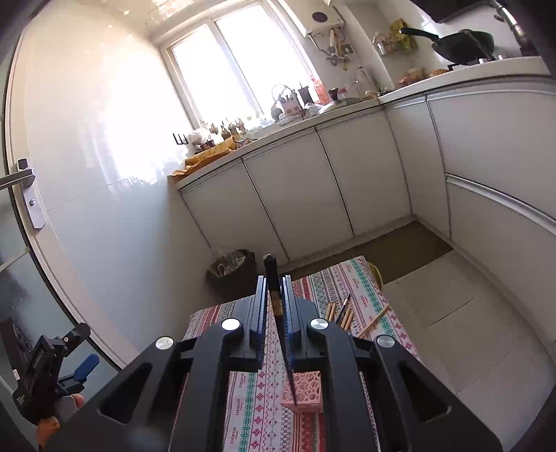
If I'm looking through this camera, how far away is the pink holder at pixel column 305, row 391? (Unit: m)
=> 0.265 meters
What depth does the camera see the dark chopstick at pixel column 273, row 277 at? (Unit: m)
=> 0.113 meters
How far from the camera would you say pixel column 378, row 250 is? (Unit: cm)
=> 107.3 centimeters
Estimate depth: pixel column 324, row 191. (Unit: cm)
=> 106.8 centimeters
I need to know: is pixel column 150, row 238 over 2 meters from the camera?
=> No
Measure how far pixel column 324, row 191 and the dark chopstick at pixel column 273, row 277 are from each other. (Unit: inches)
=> 39.9 inches
